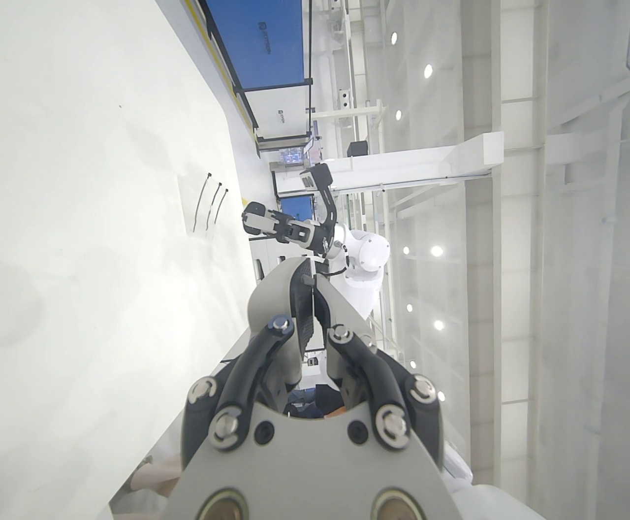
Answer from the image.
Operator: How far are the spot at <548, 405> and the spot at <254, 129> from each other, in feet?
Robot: 16.1
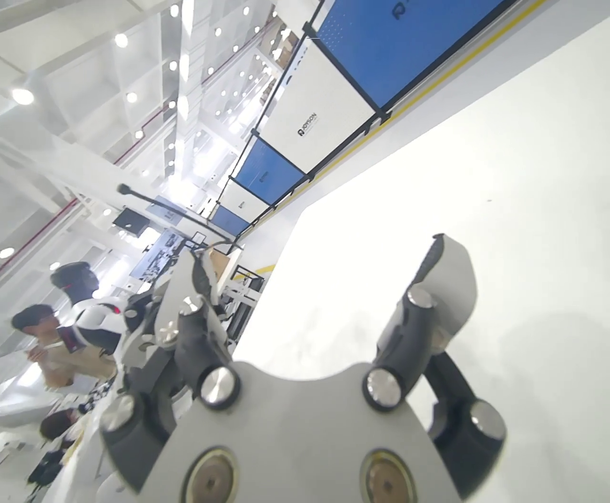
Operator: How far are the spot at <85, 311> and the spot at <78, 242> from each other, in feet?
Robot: 15.5
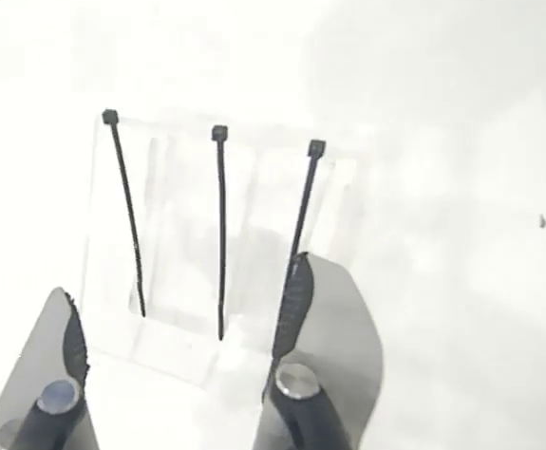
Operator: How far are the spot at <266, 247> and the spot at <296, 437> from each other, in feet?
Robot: 0.4
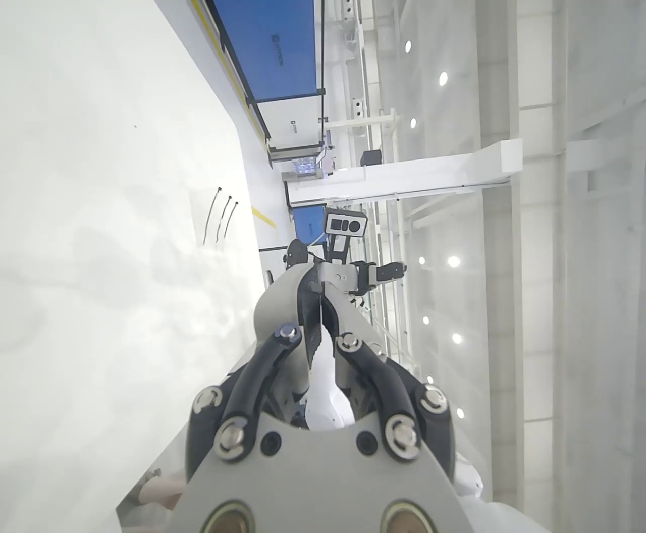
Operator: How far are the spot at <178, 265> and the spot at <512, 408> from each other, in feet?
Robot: 13.2
